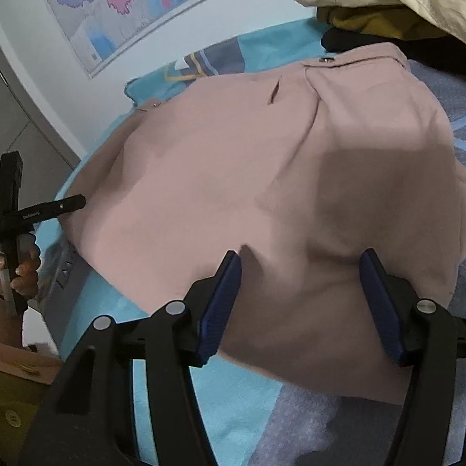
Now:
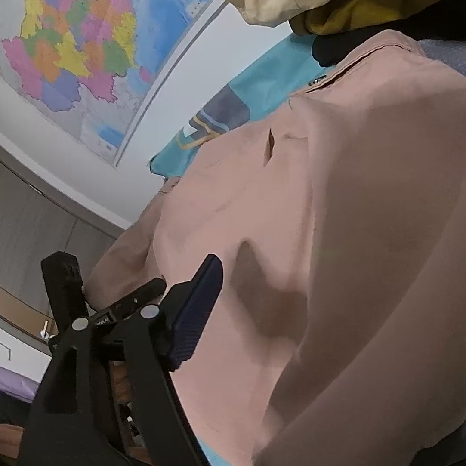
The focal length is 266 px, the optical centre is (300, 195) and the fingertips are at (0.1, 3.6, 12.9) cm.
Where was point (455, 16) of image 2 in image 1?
[440, 51]
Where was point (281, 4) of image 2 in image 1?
out of view
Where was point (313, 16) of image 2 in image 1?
[339, 12]
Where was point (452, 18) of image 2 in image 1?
[437, 52]
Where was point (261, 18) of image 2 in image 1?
out of view
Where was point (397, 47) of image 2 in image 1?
[396, 60]
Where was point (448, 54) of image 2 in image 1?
[426, 75]
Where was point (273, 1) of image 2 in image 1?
out of view
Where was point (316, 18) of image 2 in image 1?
[340, 14]
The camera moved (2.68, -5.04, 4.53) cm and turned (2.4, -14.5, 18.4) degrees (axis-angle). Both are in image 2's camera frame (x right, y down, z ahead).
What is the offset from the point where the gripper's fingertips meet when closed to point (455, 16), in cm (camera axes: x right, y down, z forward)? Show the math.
Match in image 1: (440, 51)
Lens distortion: too large to triangulate
Depth ≈ 13.4 cm
Right of the camera ≈ 11.2 cm
Down from the camera ≈ -12.9 cm
From the fingertips = (right, down, depth) − fingertips = (11.2, -12.9, 13.4) − (0.1, 3.6, 12.9) = (11.1, -16.5, 0.5) cm
Between the fingers? no
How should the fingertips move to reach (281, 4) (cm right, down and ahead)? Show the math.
Match in image 1: out of view, so can't triangulate
Depth ≈ 16.8 cm
Right of the camera ≈ -1.5 cm
Down from the camera ≈ -14.9 cm
From the fingertips = (right, down, depth) − fingertips = (-1.5, -14.9, 16.8) − (0.1, 3.6, 12.9) = (-1.6, -18.5, 3.9) cm
Between the fingers? no
